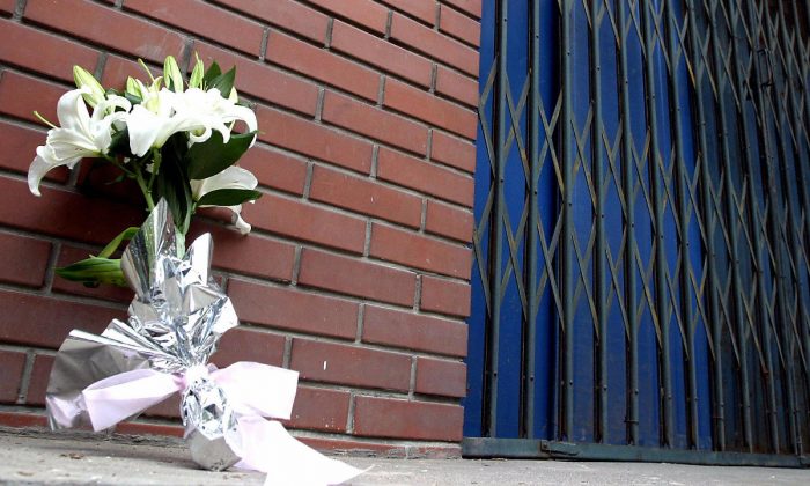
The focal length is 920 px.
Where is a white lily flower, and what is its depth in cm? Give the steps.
Location: (183, 117)
Opposite edges: (127, 125), (249, 109)
Size in the image = sqrt((249 - 127)^2 + (125 - 109)^2) = 123 px
True size ≈ 15.5 cm
Distance from the camera = focal length * true size / size in the image = 920 * 15.5 / 123 = 115.9 cm
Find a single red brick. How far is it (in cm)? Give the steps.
Location: (294, 309)
Opposite edges: (228, 294), (356, 323)
Size in the image = sqrt((356 - 228)^2 + (323 - 294)^2) = 131 px
True size ≈ 20.6 cm
Distance from the camera = focal length * true size / size in the image = 920 * 20.6 / 131 = 144.7 cm
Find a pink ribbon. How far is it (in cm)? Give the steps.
Location: (159, 387)
Opposite edges: (82, 396), (295, 384)
Size in the image = sqrt((295 - 82)^2 + (396 - 384)^2) = 213 px
True size ≈ 25.2 cm
Distance from the camera = focal length * true size / size in the image = 920 * 25.2 / 213 = 108.8 cm
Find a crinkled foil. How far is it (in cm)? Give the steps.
Location: (157, 338)
Opposite edges: (164, 201), (192, 456)
Size in the image = sqrt((192 - 164)^2 + (456 - 201)^2) = 257 px
True size ≈ 30.6 cm
Distance from the camera = focal length * true size / size in the image = 920 * 30.6 / 257 = 109.5 cm
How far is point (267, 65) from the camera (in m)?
1.508
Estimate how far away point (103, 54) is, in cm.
137.2
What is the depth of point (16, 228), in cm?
127.3
